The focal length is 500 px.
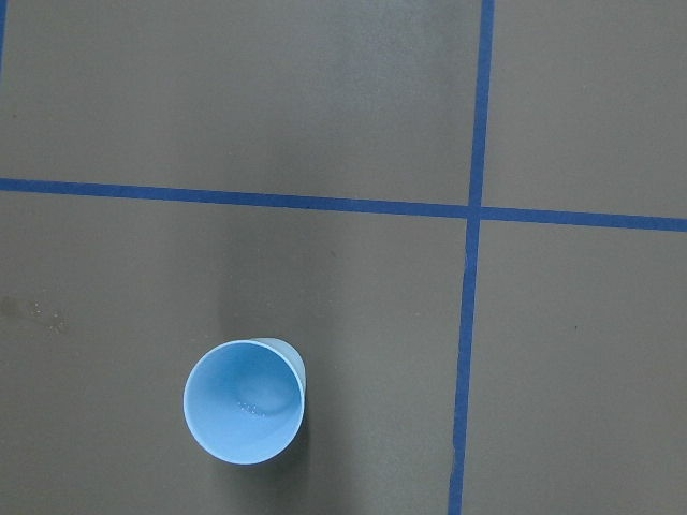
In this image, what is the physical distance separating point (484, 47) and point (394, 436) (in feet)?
1.018

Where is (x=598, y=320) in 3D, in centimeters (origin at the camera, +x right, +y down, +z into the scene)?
(19.4, 4.9, 37.8)

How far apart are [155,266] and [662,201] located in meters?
0.398

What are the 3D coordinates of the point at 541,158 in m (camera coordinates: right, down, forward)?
(0.152, -0.075, 0.381)

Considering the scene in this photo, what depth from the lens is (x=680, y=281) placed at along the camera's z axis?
375 millimetres

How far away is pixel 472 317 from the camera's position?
15.08 inches

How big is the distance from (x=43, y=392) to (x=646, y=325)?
18.82 inches

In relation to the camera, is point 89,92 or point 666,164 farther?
point 89,92

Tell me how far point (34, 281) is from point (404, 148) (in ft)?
1.039

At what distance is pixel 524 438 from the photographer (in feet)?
1.246

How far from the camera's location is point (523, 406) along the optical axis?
14.96 inches

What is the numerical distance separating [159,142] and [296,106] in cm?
11.4

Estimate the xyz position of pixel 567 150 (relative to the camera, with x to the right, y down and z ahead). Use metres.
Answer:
(0.172, -0.081, 0.380)

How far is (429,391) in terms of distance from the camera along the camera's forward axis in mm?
384

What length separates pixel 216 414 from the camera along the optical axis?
339 millimetres

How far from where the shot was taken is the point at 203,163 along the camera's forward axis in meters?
0.396

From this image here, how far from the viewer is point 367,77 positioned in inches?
15.33

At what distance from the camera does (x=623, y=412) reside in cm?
37.6

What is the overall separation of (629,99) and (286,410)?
1.167 ft
